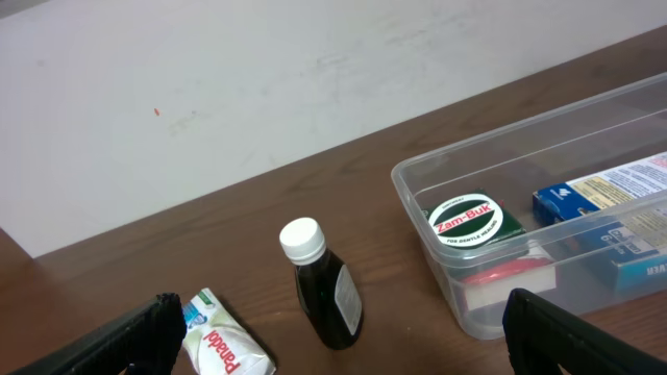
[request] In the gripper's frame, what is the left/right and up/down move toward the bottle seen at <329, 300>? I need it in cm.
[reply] left 0.4 cm, then down 11.4 cm
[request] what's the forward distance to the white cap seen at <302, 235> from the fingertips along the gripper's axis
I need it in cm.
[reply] 12.8 cm
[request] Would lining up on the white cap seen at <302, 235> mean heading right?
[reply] no
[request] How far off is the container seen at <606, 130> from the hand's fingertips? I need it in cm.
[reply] 33.8 cm
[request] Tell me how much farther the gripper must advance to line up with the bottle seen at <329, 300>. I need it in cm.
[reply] 11.9 cm
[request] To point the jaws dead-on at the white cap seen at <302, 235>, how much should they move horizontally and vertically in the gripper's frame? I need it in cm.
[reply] left 2.3 cm, then down 6.2 cm
